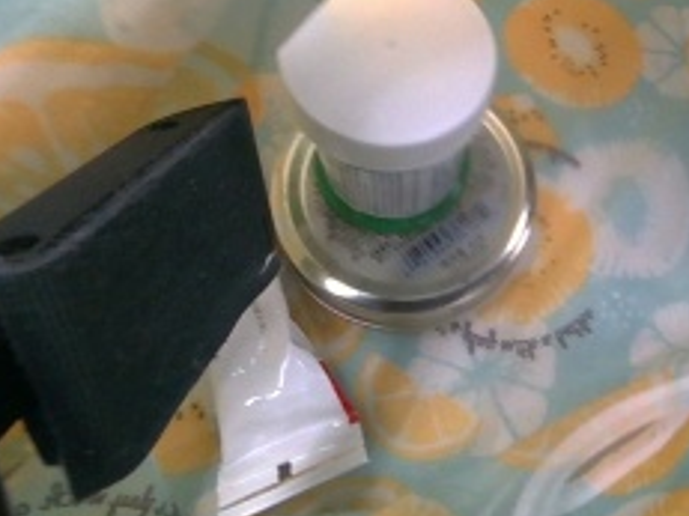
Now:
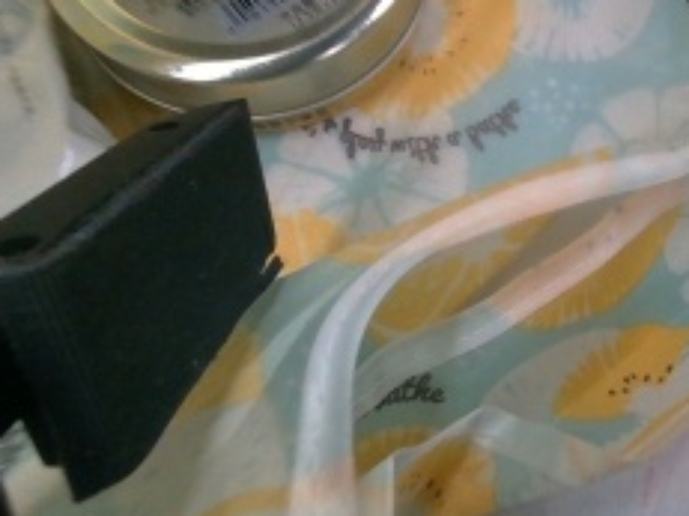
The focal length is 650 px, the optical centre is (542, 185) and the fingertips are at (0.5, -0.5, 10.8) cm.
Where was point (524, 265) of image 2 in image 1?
[608, 450]
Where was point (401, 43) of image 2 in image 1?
[514, 271]
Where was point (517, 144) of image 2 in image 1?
[592, 344]
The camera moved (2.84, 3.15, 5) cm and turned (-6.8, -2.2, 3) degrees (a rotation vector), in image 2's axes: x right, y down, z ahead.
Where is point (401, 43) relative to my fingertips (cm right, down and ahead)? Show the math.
Match in image 1: (514, 271)
Lens distortion: small
With the camera's turn undone = (514, 271) rotated by (6.8, 2.2, -3) degrees = (542, 194)
Shift in y = 194 - 43 = 151 px
Pixels from centre = 194 - 185 = 9 px
Depth = (focal length * move down - pixels from centre * move ahead) / shift = (650 * 3.15 - 9 * 5) / 151 = (2047.5 - 45) / 151 = 2002.5 / 151 = 13.3 cm
Right of the camera = (x - centre x) * depth / focal length = (401 - 542) * 13.3 / 650 = -2.9 cm
Down from the camera = (y - centre y) * depth / focal length = (43 - 185) * 13.3 / 650 = -2.9 cm
Offset = (right, down, depth) - fingertips = (-2.9, -2.9, 13.3) - (0.5, -0.5, 10.8) = (-3.4, -2.4, 2.5) cm
Is that point where the fingertips would close? no
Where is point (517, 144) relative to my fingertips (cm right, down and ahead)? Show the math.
Match in image 1: (592, 344)
Lens distortion: small
With the camera's turn undone = (592, 344) rotated by (6.8, 2.2, -3) degrees = (622, 261)
Shift in y = 261 - 144 = 117 px
Pixels from centre = 261 - 185 = 76 px
Depth = (focal length * move down - pixels from centre * move ahead) / shift = (650 * 3.15 - 76 * 5) / 117 = (2047.5 - 380) / 117 = 1667.5 / 117 = 14.3 cm
Right of the camera = (x - centre x) * depth / focal length = (517 - 542) * 14.3 / 650 = -0.6 cm
Down from the camera = (y - centre y) * depth / focal length = (144 - 185) * 14.3 / 650 = -0.9 cm
Offset = (right, down, depth) - fingertips = (-0.6, -0.9, 14.3) - (0.5, -0.5, 10.8) = (-1.1, -0.4, 3.5) cm
Is that point where the fingertips would close? no
